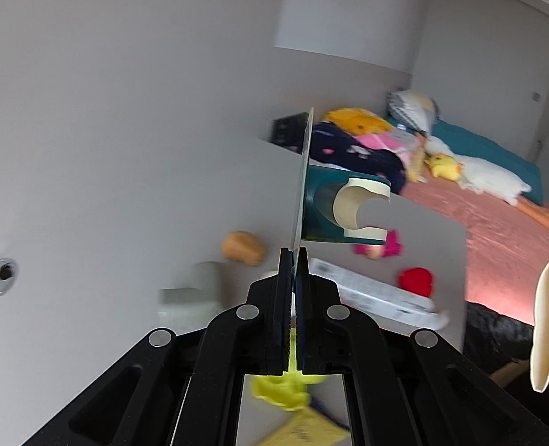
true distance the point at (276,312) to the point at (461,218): 124.9 centimetres.
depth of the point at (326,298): 9.1 centimetres.
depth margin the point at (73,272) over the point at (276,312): 16.8 centimetres.
